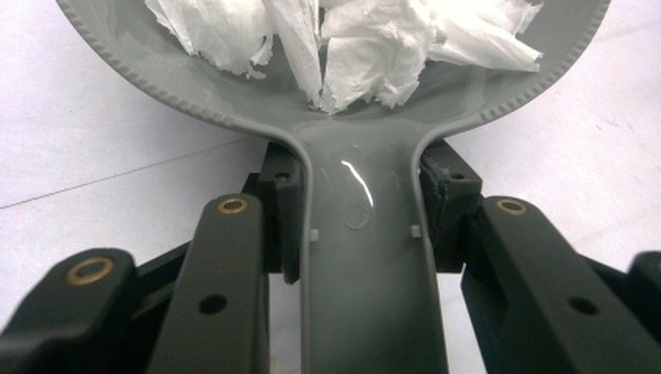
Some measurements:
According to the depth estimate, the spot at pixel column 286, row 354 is 0.120 meters from the camera.
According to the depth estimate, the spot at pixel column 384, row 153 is 0.088 meters from the camera.
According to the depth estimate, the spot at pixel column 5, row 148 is 0.130 meters from the camera.
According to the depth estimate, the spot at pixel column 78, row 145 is 0.134 meters from the camera.
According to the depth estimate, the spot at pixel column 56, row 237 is 0.123 meters from the camera.
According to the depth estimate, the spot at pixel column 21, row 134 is 0.132 meters from the camera.
